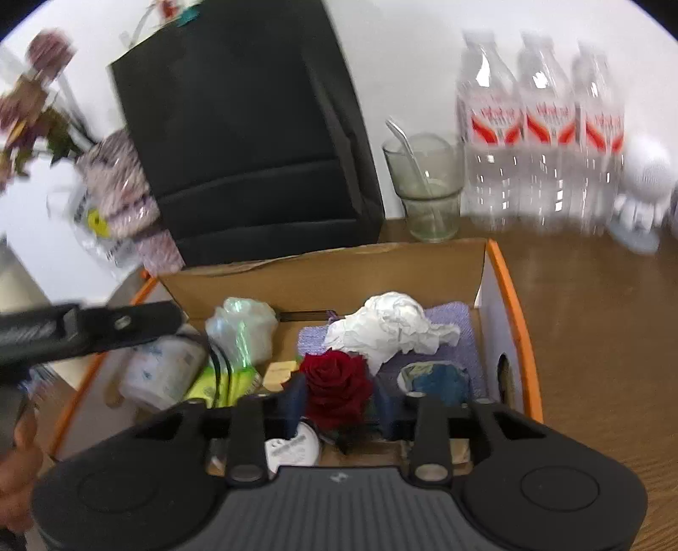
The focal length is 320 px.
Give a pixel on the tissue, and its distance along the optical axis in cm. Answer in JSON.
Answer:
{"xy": [392, 324], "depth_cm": 20.9}

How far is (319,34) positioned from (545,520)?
0.316 metres

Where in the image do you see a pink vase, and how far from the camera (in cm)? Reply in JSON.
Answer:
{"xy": [123, 191], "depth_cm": 32.4}

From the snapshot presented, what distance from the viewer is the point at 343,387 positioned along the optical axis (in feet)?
0.627

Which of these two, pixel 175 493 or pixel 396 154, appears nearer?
pixel 175 493

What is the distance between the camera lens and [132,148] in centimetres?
30.8

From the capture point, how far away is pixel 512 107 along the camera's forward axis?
0.220 metres

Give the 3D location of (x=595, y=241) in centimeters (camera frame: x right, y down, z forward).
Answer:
(29.0, -7.3, 26.7)

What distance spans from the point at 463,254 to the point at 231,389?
0.198 m

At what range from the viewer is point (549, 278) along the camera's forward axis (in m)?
0.251

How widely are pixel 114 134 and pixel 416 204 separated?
38.6cm

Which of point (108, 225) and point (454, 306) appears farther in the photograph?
point (108, 225)

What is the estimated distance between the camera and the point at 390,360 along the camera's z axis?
8.48 inches

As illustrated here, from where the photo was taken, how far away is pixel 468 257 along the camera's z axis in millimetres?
212

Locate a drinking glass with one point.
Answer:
[428,187]

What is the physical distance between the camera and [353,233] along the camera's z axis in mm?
294

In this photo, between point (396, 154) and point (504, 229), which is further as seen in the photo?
point (504, 229)

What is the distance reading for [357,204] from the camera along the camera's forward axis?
0.908 ft

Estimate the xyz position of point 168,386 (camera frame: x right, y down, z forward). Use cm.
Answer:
(-14.3, 6.7, 22.8)

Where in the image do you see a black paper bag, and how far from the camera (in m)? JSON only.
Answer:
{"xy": [250, 140], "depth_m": 0.253}

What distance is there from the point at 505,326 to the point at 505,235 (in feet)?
0.642

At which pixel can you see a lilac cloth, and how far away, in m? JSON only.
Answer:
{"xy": [460, 335], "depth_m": 0.220}

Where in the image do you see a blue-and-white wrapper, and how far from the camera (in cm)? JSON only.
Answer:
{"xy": [439, 377], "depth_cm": 18.0}
